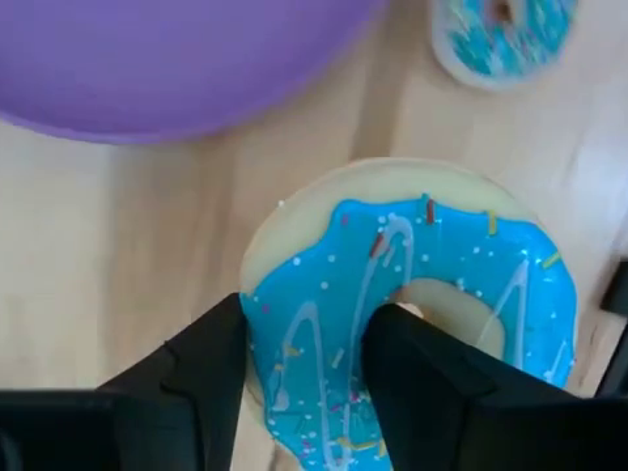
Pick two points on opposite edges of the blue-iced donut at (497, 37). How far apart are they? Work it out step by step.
Real size ~ 4.2 cm
Edges: (433, 44), (563, 44)
Size in the image = 563 - 433 = 130 px
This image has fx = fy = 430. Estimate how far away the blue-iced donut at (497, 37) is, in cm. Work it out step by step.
Distance = focal length * real size / size in the image = 430 * 4.2 / 130 = 13.9 cm
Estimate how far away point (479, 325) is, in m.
0.087
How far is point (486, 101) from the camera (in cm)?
16.1
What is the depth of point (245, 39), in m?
0.141
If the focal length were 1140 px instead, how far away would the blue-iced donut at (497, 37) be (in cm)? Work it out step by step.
Distance = focal length * real size / size in the image = 1140 * 4.2 / 130 = 36.8 cm
